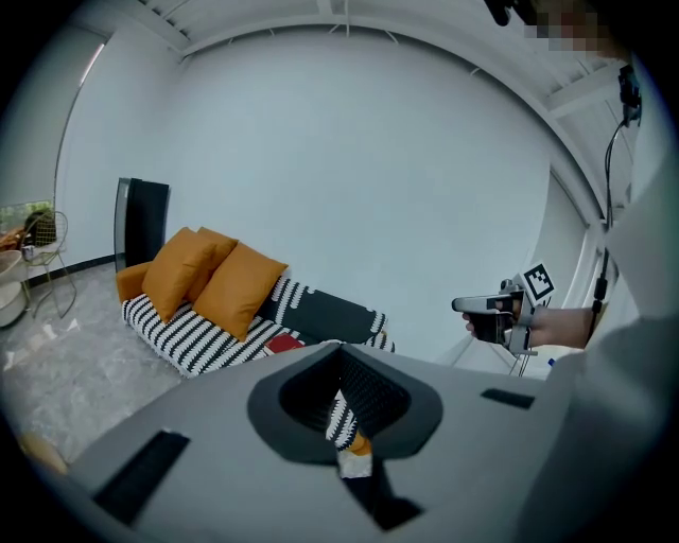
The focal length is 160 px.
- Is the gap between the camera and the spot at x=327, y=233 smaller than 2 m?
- yes
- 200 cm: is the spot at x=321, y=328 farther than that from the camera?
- no
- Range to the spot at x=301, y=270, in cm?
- Its depth is about 99.8 cm.
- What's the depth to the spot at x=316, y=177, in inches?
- About 34.0 in from the camera.
